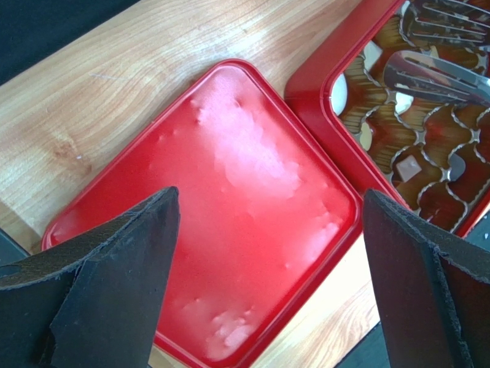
The gap between the jaw tips and the red gridded box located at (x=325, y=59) is about 6.5 inches.
The gap from the gripper tips to the flat red lid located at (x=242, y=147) is around 5.9 inches.
